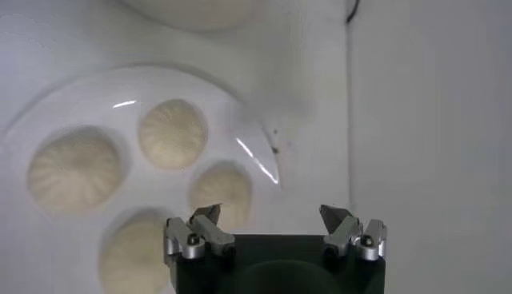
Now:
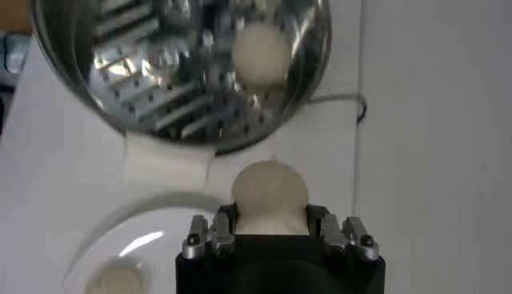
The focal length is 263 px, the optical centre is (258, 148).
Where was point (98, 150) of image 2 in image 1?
out of view
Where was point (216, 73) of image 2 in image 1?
out of view
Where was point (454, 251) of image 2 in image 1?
[454, 150]
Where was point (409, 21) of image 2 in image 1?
out of view
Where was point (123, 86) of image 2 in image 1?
out of view
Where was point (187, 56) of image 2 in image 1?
out of view
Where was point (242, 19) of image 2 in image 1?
out of view
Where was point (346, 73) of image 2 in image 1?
out of view
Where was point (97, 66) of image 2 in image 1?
out of view
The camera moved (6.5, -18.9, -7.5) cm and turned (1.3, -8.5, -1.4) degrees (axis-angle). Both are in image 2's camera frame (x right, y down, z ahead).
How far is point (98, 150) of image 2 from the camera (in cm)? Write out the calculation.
Match in image 1: out of view, so can't triangulate
Depth ≈ 42.0 cm
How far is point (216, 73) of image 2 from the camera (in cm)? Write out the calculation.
Match in image 1: out of view, so can't triangulate
Depth ≈ 33.0 cm
